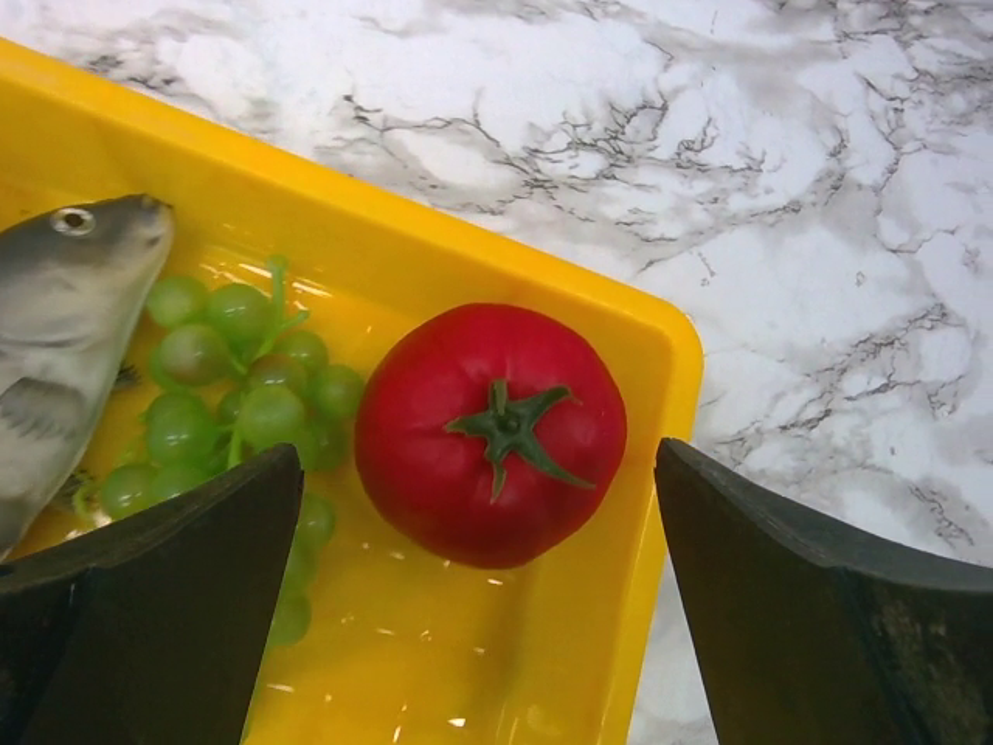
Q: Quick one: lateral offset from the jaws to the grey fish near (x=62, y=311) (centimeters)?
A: Left by 11.6cm
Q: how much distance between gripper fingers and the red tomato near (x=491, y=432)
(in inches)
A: Roughly 0.6in
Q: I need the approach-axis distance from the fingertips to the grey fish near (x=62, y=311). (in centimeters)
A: Roughly 4.2cm
